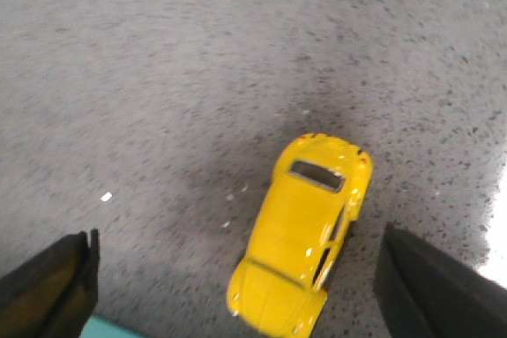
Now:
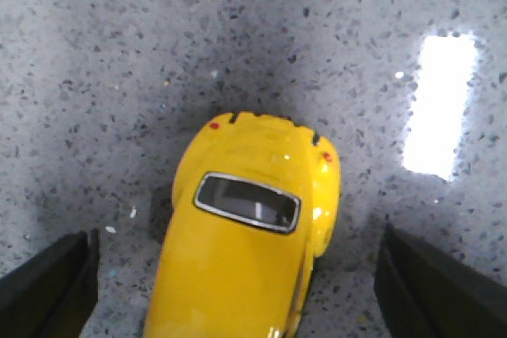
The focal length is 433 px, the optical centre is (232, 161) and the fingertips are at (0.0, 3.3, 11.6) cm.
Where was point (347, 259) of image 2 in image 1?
[372, 230]
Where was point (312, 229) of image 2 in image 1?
[350, 197]
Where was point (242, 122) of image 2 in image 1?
[319, 138]
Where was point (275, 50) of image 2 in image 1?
[343, 102]
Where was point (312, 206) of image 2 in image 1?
[351, 180]
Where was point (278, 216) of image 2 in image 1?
[331, 185]
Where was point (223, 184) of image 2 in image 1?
[304, 165]
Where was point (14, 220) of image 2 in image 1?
[174, 185]
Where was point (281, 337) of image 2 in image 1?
[324, 249]
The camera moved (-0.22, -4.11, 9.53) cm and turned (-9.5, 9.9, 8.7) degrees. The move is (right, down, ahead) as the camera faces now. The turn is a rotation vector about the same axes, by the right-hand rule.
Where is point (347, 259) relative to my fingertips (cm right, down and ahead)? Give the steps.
Match in image 1: (372, 230)
Lens distortion: small
With the camera's turn undone = (372, 230) rotated by (9.5, -9.9, -8.7) degrees = (295, 141)
Parallax in y = 141 - 259 = -118 px
Pixels from centre = 141 - 161 = -20 px
Depth = (focal length * move down - pixels from centre * move ahead) / parallax = (433 * (-4.11) - (-20) * 9.53) / (-118) = (-1779.63 - (-190.6)) / (-118) = -1589.03 / (-118) = 13.5 cm
Right of the camera = (x - centre x) * depth / focal length = (347 - 232) * 13.5 / 433 = 3.6 cm
Down from the camera = (y - centre y) * depth / focal length = (259 - 161) * 13.5 / 433 = 3.1 cm
From the fingertips = (right, down, depth) - fingertips = (3.6, 3.1, 13.5) - (0.0, 3.3, 11.6) = (3.6, -0.2, 1.9) cm
Between the fingers? no
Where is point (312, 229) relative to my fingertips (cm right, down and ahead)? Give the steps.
Match in image 1: (350, 197)
Lens distortion: small
With the camera's turn undone = (350, 197) rotated by (9.5, -9.9, -8.7) degrees = (271, 113)
Parallax in y = 113 - 229 = -116 px
Pixels from centre = 113 - 161 = -48 px
Depth = (focal length * move down - pixels from centre * move ahead) / parallax = (433 * (-4.11) - (-48) * 9.53) / (-116) = (-1779.63 - (-457.44)) / (-116) = -1322.19 / (-116) = 11.4 cm
Right of the camera = (x - centre x) * depth / focal length = (312 - 232) * 11.4 / 433 = 2.1 cm
Down from the camera = (y - centre y) * depth / focal length = (229 - 161) * 11.4 / 433 = 1.8 cm
From the fingertips = (right, down, depth) - fingertips = (2.1, 1.8, 11.4) - (0.0, 3.3, 11.6) = (2.1, -1.5, -0.2) cm
Between the fingers? maybe
